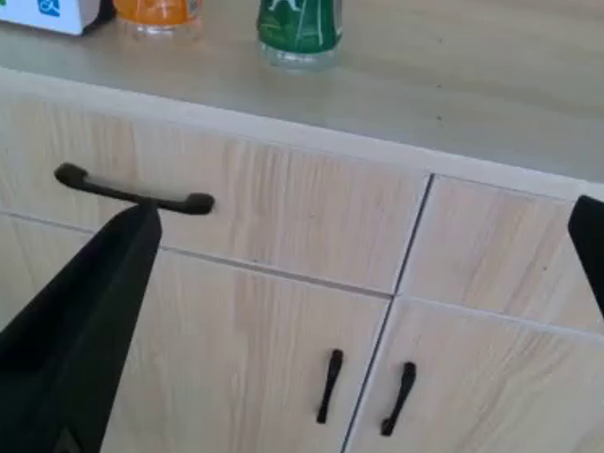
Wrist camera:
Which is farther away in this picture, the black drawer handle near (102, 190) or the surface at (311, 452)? The surface at (311, 452)
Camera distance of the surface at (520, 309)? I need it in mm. 463mm
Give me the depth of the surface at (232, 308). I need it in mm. 519mm
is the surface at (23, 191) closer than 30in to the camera Yes
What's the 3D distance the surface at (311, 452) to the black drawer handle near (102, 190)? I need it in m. 0.488m
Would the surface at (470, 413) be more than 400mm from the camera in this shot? Yes
